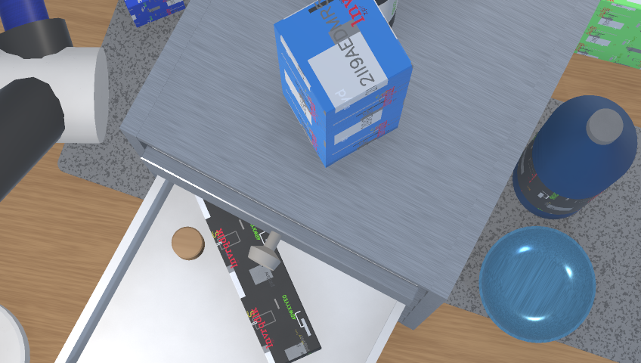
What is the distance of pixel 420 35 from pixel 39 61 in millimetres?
477

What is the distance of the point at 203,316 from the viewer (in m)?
1.320

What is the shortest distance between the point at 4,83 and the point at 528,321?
60.3 cm

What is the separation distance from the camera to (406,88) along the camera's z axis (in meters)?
1.029

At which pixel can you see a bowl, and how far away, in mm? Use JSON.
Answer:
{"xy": [537, 284], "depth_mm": 1594}

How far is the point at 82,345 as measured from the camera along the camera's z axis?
51.26 inches

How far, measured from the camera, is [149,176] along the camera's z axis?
1617 mm

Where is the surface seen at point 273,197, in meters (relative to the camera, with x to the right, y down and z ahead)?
(-0.037, 0.012, 1.166)

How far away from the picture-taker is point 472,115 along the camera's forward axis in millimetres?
1176

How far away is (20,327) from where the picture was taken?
62.12 inches

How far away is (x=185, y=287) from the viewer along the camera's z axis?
4.342 feet

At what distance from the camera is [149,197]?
50.48 inches

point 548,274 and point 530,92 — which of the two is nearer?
point 530,92

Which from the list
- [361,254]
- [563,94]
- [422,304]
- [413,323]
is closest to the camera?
[361,254]

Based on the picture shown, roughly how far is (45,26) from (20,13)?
0.105 feet

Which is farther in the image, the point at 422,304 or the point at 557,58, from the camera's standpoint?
the point at 422,304

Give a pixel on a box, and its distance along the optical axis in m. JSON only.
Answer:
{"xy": [262, 288], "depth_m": 1.285}

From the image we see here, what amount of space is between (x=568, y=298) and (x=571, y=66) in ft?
0.846

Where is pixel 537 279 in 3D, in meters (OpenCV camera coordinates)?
(0.234, 0.106, 1.595)
